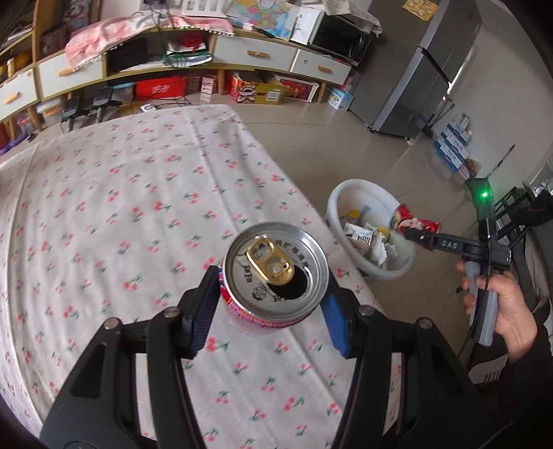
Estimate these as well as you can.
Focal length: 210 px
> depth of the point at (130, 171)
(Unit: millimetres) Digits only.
220
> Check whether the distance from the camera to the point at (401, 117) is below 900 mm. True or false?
False.
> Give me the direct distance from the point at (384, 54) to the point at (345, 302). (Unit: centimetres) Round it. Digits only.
170
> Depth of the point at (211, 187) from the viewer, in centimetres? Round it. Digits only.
24
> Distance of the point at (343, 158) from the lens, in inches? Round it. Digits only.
39
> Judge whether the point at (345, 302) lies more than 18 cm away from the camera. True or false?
False.
